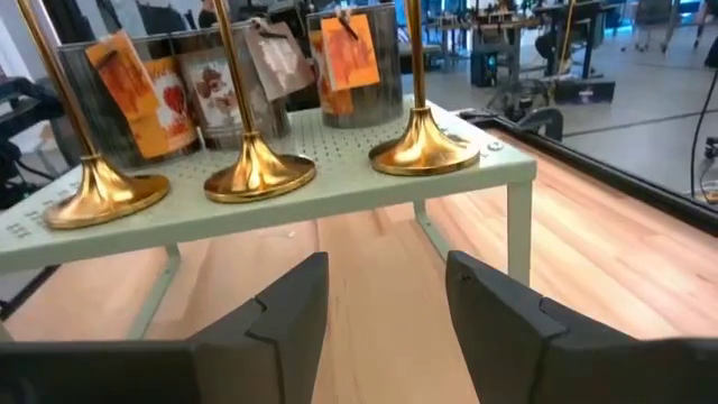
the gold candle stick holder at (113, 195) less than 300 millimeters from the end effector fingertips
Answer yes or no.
Yes

